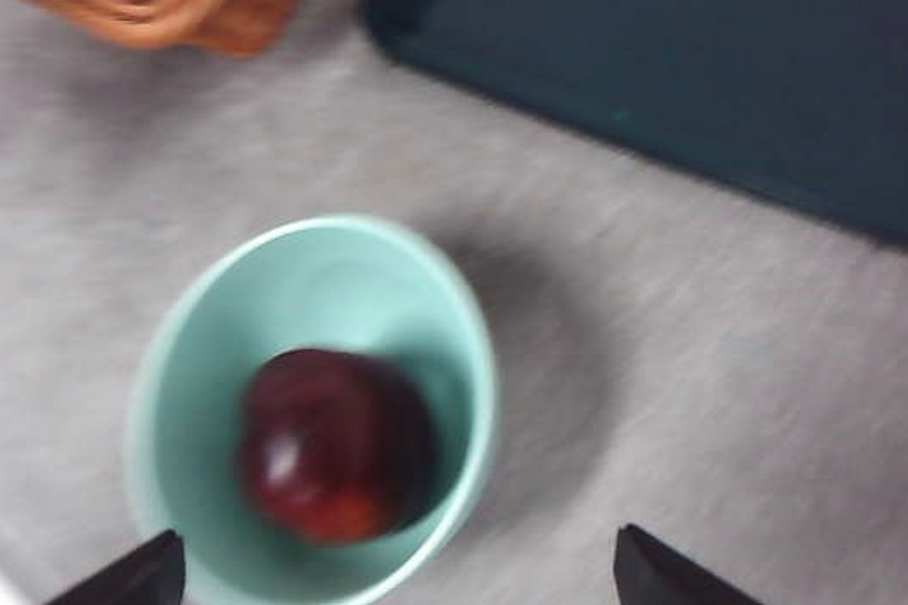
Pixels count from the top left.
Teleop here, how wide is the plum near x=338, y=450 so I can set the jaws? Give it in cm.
6.0 cm
